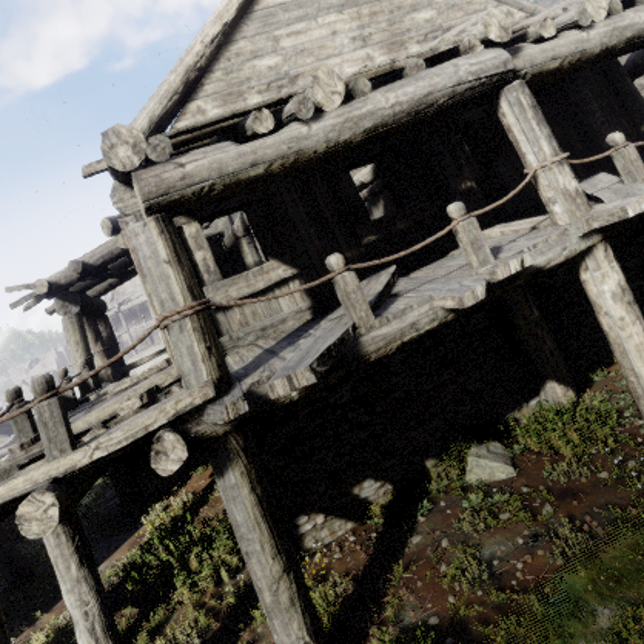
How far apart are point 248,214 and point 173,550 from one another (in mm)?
4858

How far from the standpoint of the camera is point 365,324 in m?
4.87

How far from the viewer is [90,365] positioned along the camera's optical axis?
10736 mm

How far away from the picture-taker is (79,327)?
35.0 feet

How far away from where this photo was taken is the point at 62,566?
617 cm

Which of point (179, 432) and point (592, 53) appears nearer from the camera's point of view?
point (179, 432)

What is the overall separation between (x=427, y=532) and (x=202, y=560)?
3355 millimetres

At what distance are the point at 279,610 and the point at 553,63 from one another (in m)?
6.78

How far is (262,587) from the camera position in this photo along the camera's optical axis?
4.56 m

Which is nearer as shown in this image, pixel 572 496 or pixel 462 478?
pixel 572 496

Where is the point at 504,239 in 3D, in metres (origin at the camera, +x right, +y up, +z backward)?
(2.41, 1.13, -6.49)

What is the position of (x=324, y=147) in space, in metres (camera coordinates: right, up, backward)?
(0.02, 1.88, -5.06)

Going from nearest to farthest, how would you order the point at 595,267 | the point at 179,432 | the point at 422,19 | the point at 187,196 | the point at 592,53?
the point at 179,432 → the point at 187,196 → the point at 595,267 → the point at 592,53 → the point at 422,19

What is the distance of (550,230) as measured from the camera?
5.75m

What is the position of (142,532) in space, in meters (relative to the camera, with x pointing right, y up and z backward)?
(-3.35, -3.83, -9.56)

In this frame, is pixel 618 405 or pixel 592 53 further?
pixel 618 405

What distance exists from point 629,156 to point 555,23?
206 centimetres

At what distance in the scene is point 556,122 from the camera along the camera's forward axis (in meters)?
10.6

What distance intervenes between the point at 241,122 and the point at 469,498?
549 cm

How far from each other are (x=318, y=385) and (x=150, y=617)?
4.33 meters

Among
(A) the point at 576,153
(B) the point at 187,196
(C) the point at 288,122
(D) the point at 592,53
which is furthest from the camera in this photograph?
(A) the point at 576,153

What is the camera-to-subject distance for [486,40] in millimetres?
5564

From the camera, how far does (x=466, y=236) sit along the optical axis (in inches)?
207
